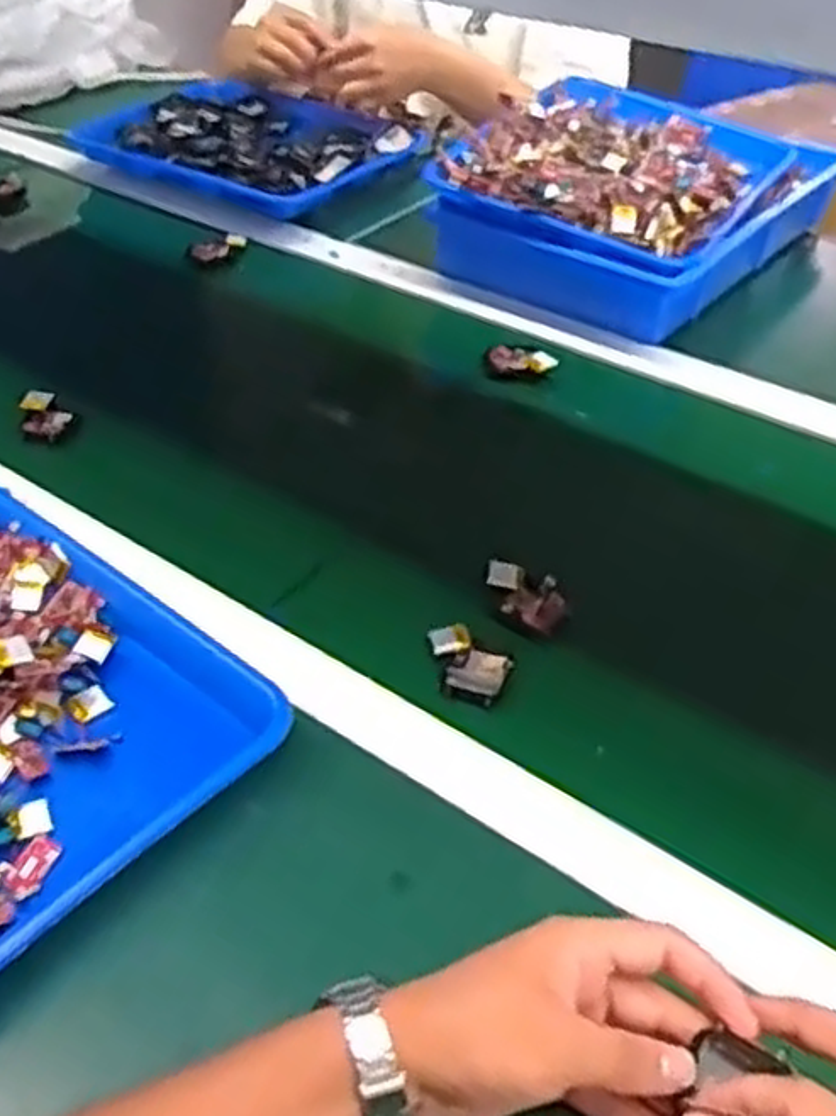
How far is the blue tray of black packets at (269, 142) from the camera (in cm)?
124.4
